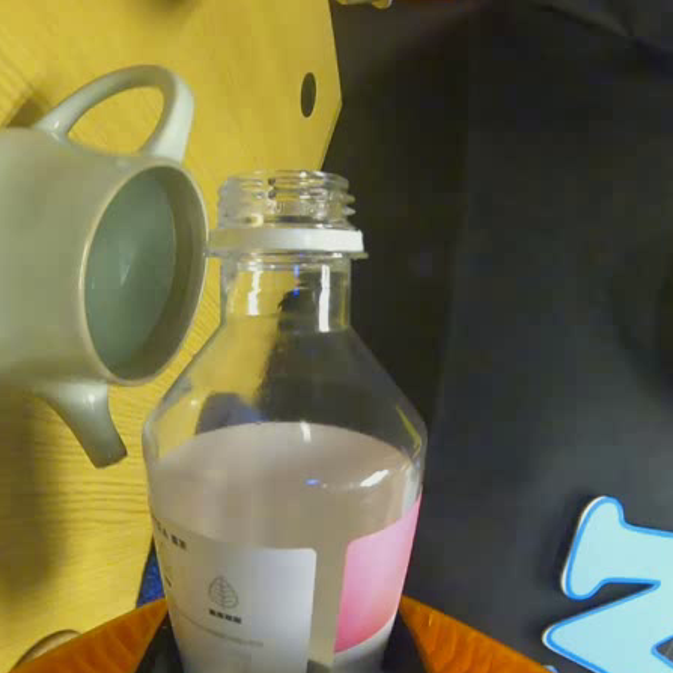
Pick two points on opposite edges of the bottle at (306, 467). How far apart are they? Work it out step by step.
True size ≈ 5.1 cm
Opposite edges: (149, 488), (423, 452)
Size in pixels = sqrt((423 - 149)^2 + (488 - 452)^2) = 276 px
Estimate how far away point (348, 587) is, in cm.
8.0
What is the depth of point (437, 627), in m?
0.11
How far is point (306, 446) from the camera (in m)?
0.08
